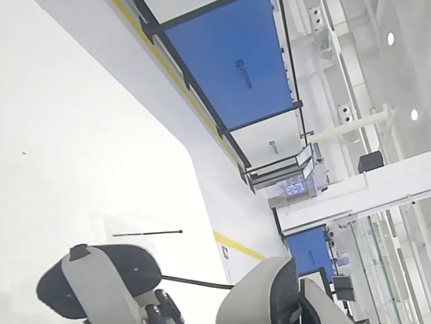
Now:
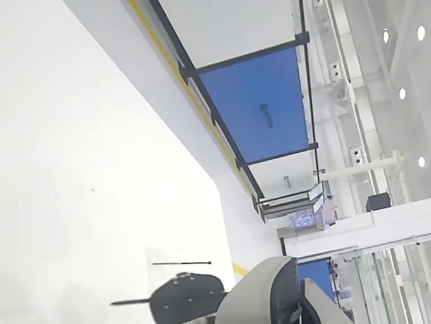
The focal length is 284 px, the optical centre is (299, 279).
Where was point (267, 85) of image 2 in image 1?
[241, 38]
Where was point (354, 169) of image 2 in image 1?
[344, 128]
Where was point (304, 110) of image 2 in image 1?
[284, 66]
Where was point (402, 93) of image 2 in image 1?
[391, 38]
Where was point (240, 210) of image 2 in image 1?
[224, 181]
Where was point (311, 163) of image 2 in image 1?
[296, 124]
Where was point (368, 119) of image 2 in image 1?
[355, 71]
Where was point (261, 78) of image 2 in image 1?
[233, 30]
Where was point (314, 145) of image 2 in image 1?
[298, 104]
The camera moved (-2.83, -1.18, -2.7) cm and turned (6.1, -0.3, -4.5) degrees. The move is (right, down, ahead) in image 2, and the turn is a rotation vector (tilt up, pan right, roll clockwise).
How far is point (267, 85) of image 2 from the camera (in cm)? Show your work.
Same point in image 1: (241, 38)
Lens distortion: small
Corrected for the turn = (241, 38) rotated by (-6.1, 0.3, 4.5) degrees = (263, 83)
Shift in x = 263 - 267 = -4 px, too small to triangulate
Depth ≈ 235.7 cm
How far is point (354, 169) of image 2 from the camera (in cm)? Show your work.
Same point in image 1: (344, 128)
Lens distortion: small
Corrected for the turn = (344, 128) rotated by (-6.1, 0.3, 4.5) degrees = (353, 168)
Shift in x = 353 - 354 = -1 px, too small to triangulate
Depth ≈ 496.8 cm
